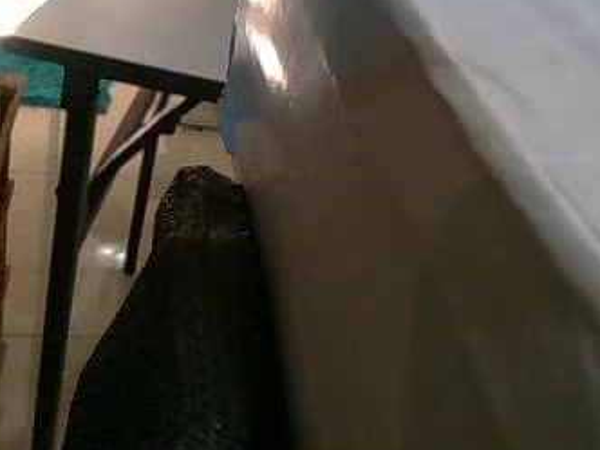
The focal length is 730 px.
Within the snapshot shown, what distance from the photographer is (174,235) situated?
72mm

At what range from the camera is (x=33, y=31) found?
531mm

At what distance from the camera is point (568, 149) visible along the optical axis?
0.194 feet

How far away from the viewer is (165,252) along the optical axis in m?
0.070

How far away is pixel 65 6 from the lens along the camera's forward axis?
0.603m

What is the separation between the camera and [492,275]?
0.185 ft
